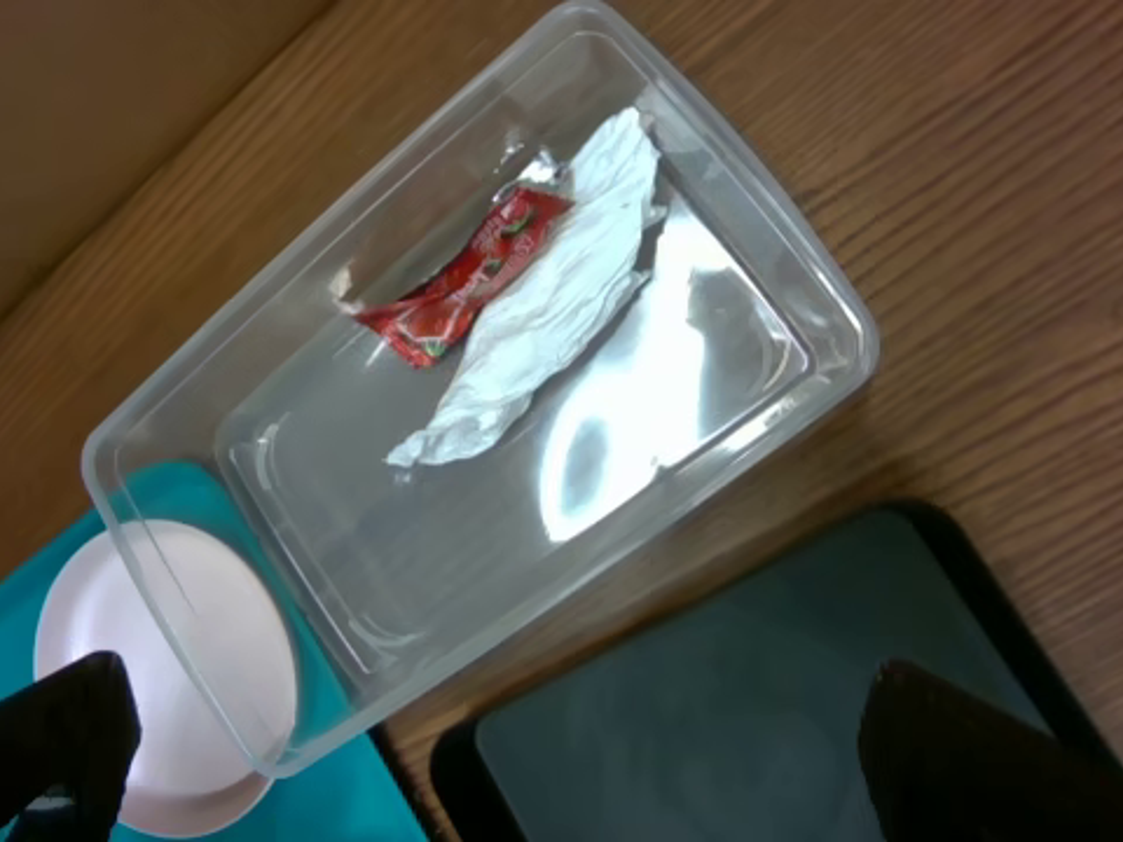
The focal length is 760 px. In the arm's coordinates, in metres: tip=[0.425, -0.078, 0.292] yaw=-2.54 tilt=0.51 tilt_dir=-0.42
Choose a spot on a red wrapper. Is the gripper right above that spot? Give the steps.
Red wrapper: at (452, 286)
Going straight down, the gripper lands at: (662, 487)
Error right in the image ~ -0.101 m
Error up in the image ~ 0.100 m
Image right, in the arm's axes = (cos(yaw), sin(yaw)) = (cos(-2.54), sin(-2.54)) = (-0.824, -0.566)
Image up, in the arm's axes = (-sin(yaw), cos(yaw)) = (0.566, -0.824)
Move = error right * image right + error up * image up = -0.101 * (-0.824, -0.566) + 0.100 * (0.566, -0.824) = (0.140, -0.025) m
Goal = tip + move = (0.425, -0.078) + (0.140, -0.025) = (0.565, -0.103) m
Length of the move = sqrt(0.140**2 + (-0.025)**2) = 0.142 m
Lined up (within 0.02 m)? 0.142 >= 0.02, so no
